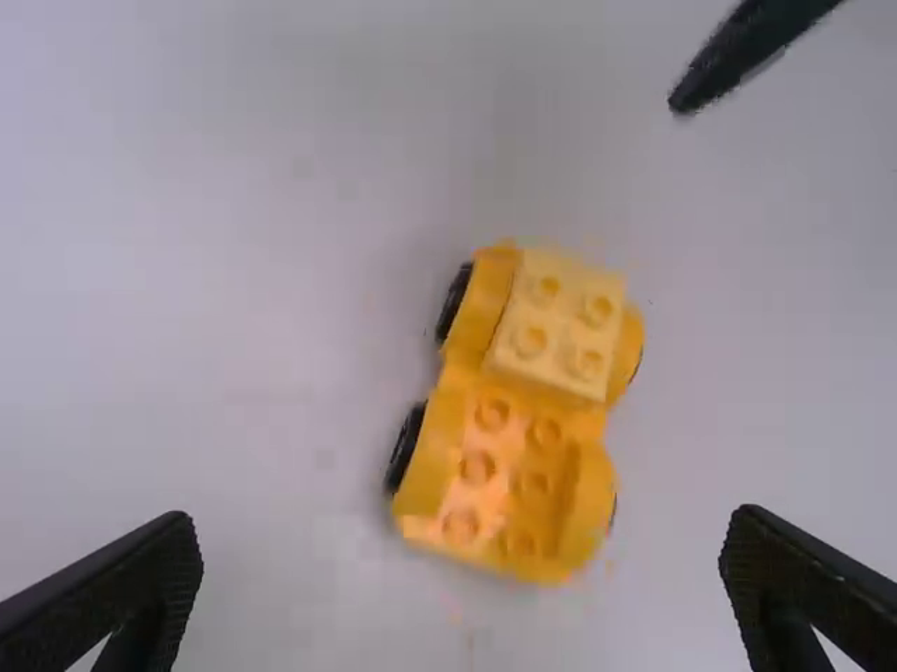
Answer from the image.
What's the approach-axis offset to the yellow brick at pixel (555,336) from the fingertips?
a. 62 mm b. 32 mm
a

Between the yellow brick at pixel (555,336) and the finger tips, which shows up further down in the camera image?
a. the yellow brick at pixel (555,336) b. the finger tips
b

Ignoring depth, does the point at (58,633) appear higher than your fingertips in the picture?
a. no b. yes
a

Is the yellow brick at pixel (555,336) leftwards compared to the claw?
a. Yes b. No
b

